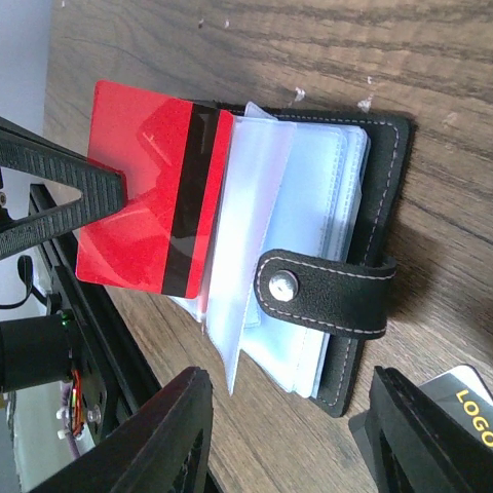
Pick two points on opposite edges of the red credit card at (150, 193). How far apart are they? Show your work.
Physical size ≈ 8.4 cm
Edges: (135, 289), (166, 95)
Apparent size = √((166 − 135)² + (289 − 95)²) = 196 px
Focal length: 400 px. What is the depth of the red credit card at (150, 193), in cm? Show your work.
Depth = focal length × physical size ÷ apparent size = 400 × 8.4 ÷ 196 = 17.1 cm
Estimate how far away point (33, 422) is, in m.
0.606
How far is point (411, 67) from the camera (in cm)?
12.0
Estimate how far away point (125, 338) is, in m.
0.319
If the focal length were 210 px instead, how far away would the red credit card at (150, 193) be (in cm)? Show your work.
Depth = focal length × physical size ÷ apparent size = 210 × 8.4 ÷ 196 = 9.0 cm
